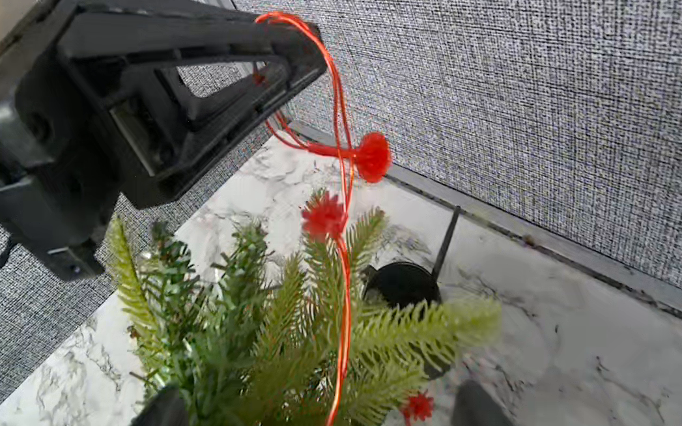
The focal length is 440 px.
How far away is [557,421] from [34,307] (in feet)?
2.663

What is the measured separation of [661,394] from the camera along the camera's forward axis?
419mm

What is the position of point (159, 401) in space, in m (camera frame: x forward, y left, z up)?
(0.088, 0.036, -0.034)

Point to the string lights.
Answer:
[345,353]

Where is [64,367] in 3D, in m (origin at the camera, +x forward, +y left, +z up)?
(0.718, 0.453, -0.231)

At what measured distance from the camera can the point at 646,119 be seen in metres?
0.344

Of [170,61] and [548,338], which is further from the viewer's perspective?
[548,338]

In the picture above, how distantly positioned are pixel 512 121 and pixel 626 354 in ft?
0.761

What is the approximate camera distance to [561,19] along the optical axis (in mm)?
335

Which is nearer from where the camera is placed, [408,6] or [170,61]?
[170,61]

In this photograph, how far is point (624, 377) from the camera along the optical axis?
43.6 centimetres

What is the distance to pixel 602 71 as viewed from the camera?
0.341 m

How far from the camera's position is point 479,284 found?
54.6 centimetres

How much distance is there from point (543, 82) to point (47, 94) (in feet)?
1.284

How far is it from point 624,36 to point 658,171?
0.120 meters

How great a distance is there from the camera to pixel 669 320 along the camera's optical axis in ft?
1.468

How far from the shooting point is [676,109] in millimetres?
322

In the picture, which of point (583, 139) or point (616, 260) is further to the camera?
point (616, 260)
